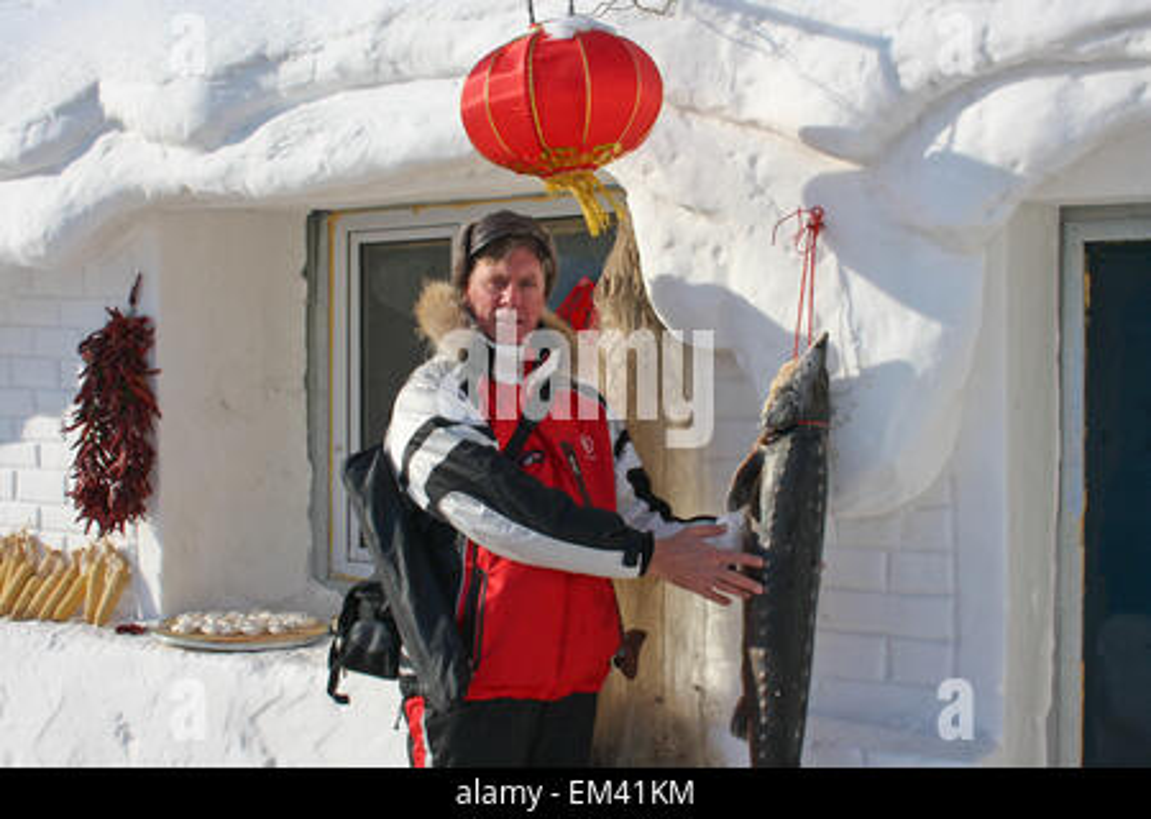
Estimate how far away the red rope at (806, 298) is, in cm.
296.1
